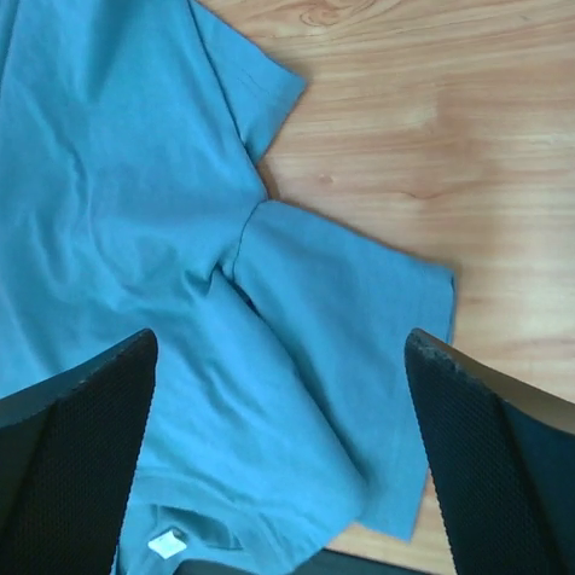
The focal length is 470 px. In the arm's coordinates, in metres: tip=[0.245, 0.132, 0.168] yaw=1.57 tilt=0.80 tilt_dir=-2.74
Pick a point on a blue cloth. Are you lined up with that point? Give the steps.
Blue cloth: pixel (129, 115)
Spot straight below the gripper: (376, 283)
Error right in the picture ≈ -0.178 m
Error up in the picture ≈ 0.113 m
Picture right, in the arm's axes = (cos(yaw), sin(yaw)) = (cos(1.57), sin(1.57)) = (0.001, 1.000)
Picture up, in the arm's axes = (-sin(yaw), cos(yaw)) = (-1.000, 0.001)
Move = error right * picture right + error up * picture up = -0.178 * (0.001, 1.000) + 0.113 * (-1.000, 0.001) = (-0.113, -0.178) m
Target = tip + move = (0.245, 0.132) + (-0.113, -0.178) = (0.132, -0.046) m
Length of the move = sqrt((-0.113)^2 + (-0.178)^2) = 0.211 m
Lined up (within 0.02 m)? 0.211 >= 0.02, so no
